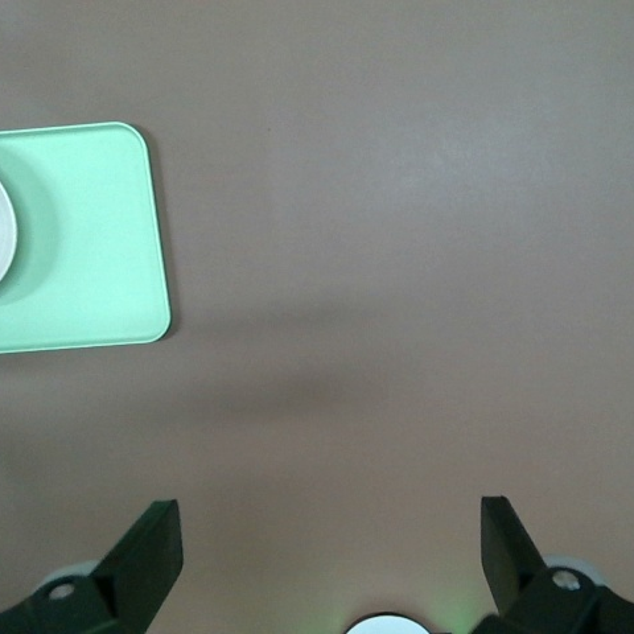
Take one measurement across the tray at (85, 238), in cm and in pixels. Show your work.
Physical size: about 26.6 cm
Edges: (40, 129), (55, 347)
Apparent size = sqrt((55 - 40)^2 + (347 - 129)^2) = 219 px
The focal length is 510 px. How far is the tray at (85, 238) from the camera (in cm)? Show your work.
Depth = focal length * physical size / apparent size = 510 * 26.6 / 219 = 61.9 cm
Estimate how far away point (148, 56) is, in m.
0.589
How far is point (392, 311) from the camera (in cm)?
63.7
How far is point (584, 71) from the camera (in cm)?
58.4
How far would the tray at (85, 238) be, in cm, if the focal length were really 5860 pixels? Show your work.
Depth = focal length * physical size / apparent size = 5860 * 26.6 / 219 = 711.8 cm
